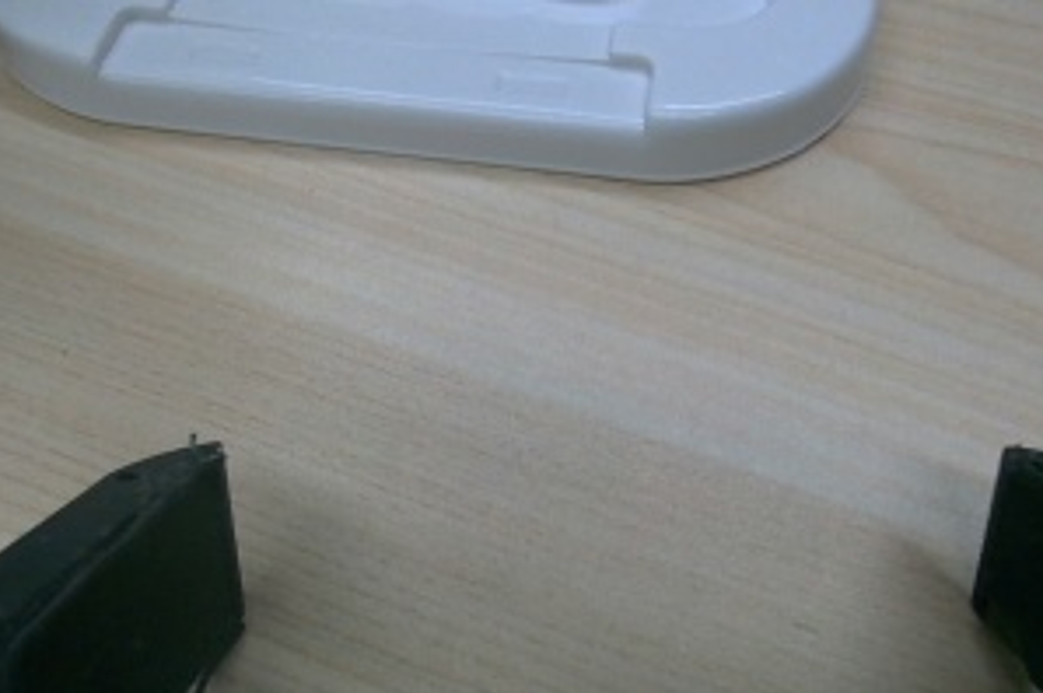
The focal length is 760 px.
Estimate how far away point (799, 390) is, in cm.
11.2
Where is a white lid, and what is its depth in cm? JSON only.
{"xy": [624, 89], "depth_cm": 12.5}
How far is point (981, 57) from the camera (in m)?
0.144
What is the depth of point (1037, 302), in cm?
11.9
